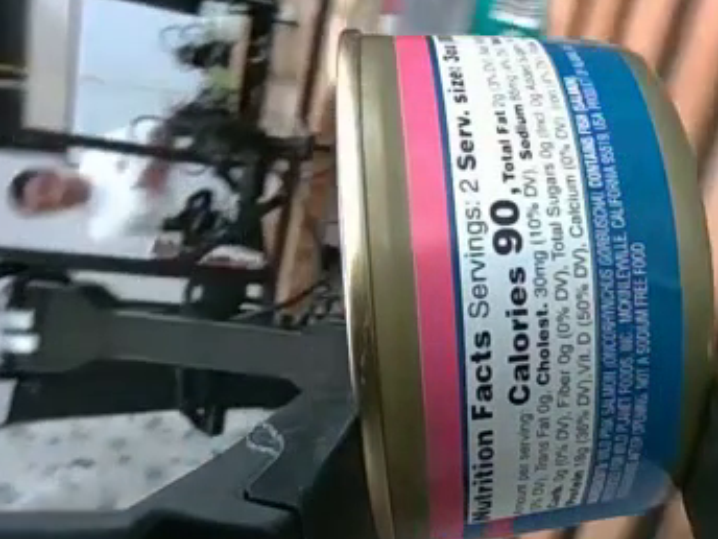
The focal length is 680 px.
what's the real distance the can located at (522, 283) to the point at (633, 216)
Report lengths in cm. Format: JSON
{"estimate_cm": 1.6}

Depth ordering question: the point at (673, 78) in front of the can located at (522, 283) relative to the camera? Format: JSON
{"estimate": false}

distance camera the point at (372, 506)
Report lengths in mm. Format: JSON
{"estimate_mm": 86}

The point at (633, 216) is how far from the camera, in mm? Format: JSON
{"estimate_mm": 76}

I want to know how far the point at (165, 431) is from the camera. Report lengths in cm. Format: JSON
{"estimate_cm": 345.8}

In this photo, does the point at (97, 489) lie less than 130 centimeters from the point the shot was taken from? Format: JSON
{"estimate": false}

